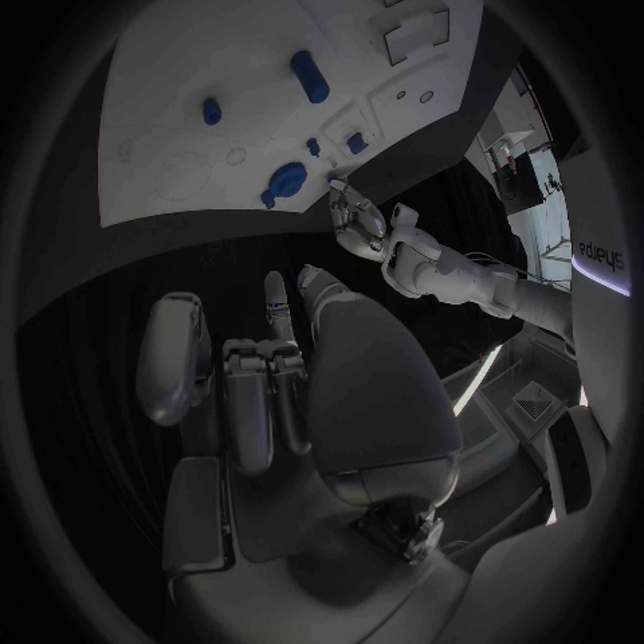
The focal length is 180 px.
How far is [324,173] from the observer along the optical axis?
11.41 inches

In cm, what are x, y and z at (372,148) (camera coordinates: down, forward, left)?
(-24.9, 25.6, -9.5)

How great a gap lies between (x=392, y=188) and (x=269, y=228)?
0.444 metres

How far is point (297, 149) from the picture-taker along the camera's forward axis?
199 millimetres

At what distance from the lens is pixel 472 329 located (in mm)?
969

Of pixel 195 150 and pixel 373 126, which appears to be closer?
pixel 195 150

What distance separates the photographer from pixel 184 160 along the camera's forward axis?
11.9 centimetres

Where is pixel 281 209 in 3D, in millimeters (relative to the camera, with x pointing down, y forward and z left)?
(-191, 350, 80)

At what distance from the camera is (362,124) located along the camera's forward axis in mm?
183

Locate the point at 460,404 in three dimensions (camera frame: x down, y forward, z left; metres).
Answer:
(0.582, 1.234, -1.252)

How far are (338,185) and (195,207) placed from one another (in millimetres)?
240

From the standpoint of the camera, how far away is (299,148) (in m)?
0.199

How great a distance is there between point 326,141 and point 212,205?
0.589 feet

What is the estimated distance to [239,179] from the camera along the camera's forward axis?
196 mm

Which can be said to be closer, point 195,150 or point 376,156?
point 195,150

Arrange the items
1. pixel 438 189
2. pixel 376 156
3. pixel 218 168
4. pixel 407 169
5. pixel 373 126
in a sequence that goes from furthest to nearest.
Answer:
pixel 438 189, pixel 407 169, pixel 376 156, pixel 373 126, pixel 218 168

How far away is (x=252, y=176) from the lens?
206mm

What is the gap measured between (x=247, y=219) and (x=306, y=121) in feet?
0.665

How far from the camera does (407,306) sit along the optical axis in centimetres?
97.3

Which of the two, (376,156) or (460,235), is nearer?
(376,156)

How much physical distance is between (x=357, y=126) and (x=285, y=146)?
0.101 m

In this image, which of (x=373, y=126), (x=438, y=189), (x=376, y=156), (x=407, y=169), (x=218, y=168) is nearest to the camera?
(x=218, y=168)

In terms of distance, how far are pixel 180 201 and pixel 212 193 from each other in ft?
0.144
